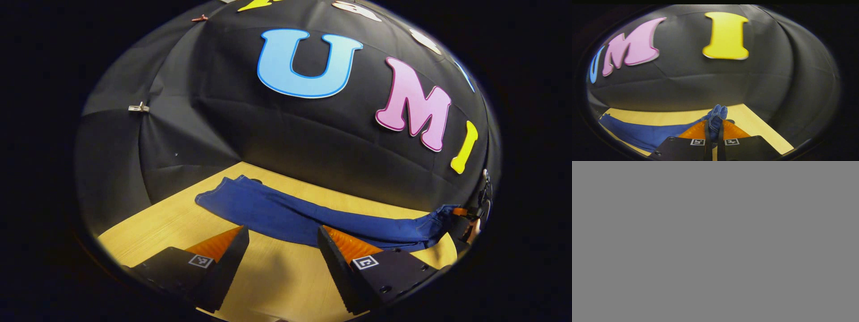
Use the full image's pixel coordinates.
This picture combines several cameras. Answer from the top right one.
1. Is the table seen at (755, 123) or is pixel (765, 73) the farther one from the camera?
pixel (765, 73)
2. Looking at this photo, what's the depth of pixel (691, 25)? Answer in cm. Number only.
22.5
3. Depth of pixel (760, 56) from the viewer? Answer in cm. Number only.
34.0
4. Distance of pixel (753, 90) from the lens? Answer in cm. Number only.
40.6
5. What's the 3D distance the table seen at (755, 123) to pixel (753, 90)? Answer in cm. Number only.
19.1
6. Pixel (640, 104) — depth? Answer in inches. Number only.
11.0
